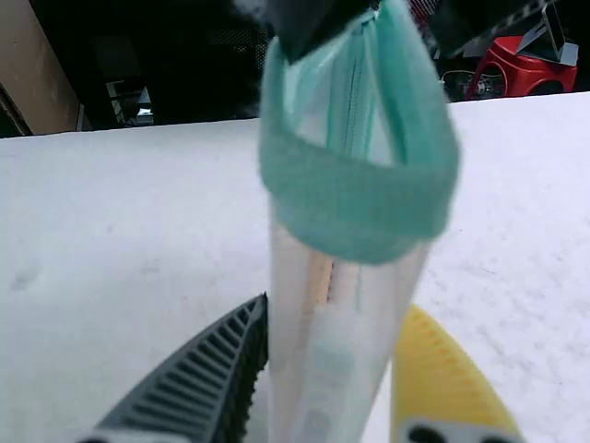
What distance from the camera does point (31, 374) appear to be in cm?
25.3

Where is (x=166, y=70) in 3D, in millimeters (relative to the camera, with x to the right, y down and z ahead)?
(-181, -211, 586)

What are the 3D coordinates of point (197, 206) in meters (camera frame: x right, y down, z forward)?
(-0.087, -0.014, 0.371)

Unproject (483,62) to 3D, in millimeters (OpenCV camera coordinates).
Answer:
(778, -657, 1725)

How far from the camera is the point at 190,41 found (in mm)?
541

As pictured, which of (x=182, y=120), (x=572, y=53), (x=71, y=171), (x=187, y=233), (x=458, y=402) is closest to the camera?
(x=458, y=402)

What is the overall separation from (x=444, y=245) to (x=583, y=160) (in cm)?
22.4

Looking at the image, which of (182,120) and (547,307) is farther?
(182,120)

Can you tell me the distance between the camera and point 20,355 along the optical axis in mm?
262

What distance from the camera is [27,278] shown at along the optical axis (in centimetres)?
30.7

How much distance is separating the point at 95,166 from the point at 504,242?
0.380 metres

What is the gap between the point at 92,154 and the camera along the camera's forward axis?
419mm

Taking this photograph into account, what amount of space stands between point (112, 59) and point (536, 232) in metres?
1.592

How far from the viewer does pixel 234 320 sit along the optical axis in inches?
4.75

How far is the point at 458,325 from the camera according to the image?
28.9 centimetres

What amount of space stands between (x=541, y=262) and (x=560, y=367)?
0.312 ft

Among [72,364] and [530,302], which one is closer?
[72,364]

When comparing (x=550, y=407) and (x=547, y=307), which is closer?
(x=550, y=407)

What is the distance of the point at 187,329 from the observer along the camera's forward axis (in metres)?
0.279

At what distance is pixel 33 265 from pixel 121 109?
4.646 ft

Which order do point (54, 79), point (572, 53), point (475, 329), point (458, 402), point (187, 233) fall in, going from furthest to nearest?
point (572, 53) → point (54, 79) → point (187, 233) → point (475, 329) → point (458, 402)

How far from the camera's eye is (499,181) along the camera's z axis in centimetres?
41.2

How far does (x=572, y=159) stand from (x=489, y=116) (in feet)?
0.350
